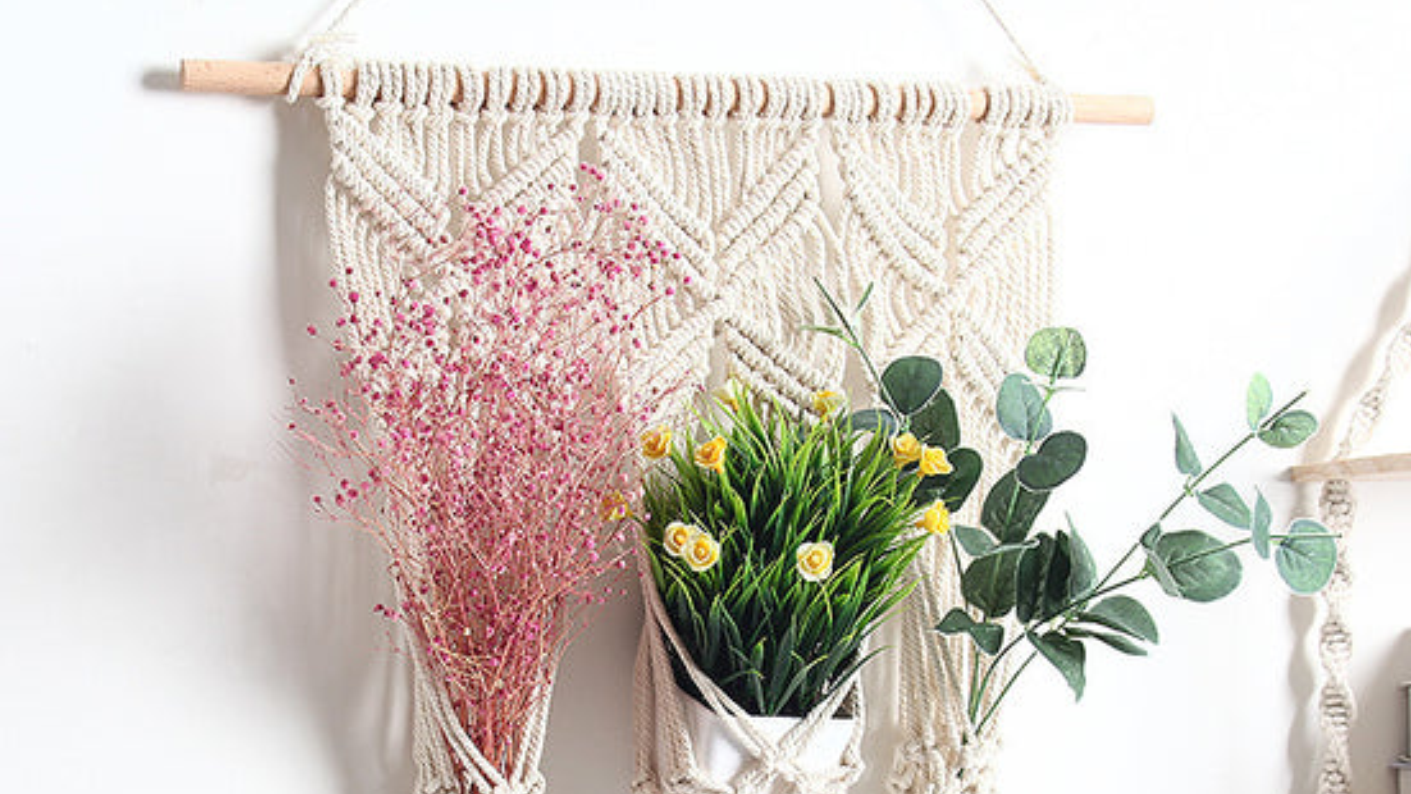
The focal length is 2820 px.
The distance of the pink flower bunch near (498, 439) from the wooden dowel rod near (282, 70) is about 23 centimeters.
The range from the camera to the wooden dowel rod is 146 centimeters.
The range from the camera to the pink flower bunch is 142 centimeters.
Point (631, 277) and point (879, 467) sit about 17 centimeters from each other.
